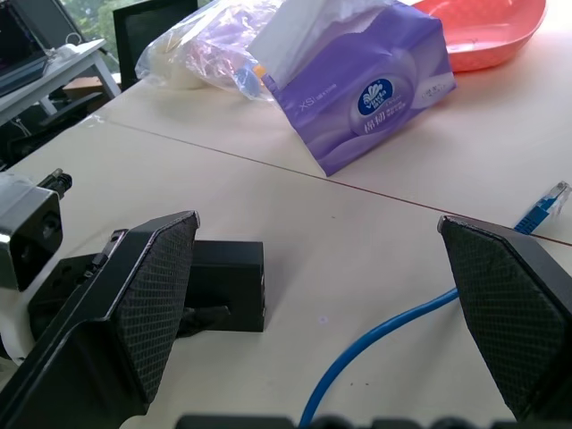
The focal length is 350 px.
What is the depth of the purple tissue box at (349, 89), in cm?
24.6
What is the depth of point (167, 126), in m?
0.447
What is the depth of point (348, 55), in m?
0.262
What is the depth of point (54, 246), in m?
0.163
